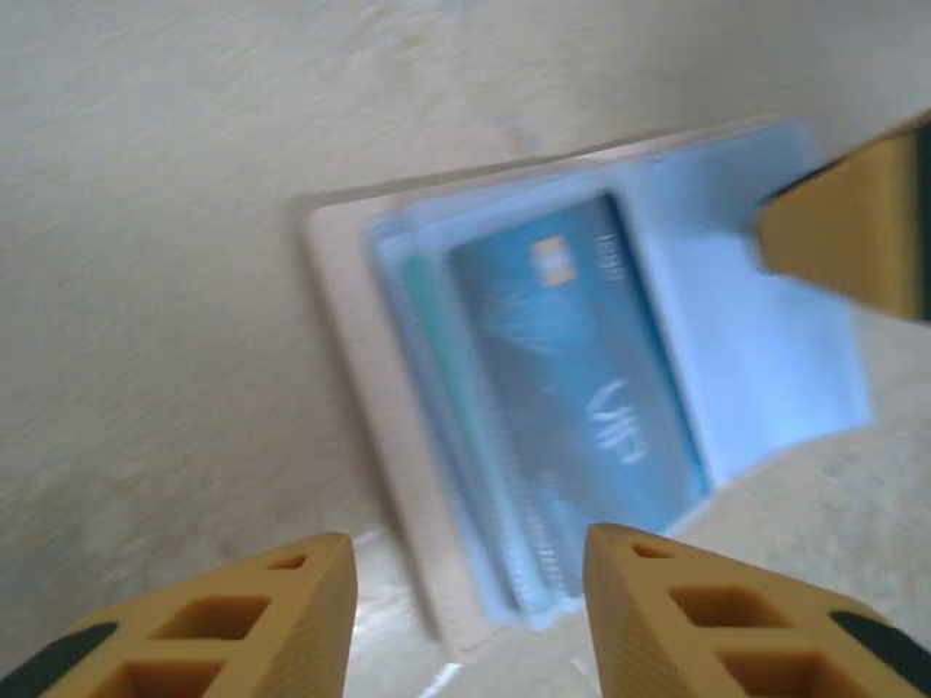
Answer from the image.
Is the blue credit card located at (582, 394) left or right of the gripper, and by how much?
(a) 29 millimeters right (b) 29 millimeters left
a
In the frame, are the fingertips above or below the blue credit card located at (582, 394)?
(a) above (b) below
b
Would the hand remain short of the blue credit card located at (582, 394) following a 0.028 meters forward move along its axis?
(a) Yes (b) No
a
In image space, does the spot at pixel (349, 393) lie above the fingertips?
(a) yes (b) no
a
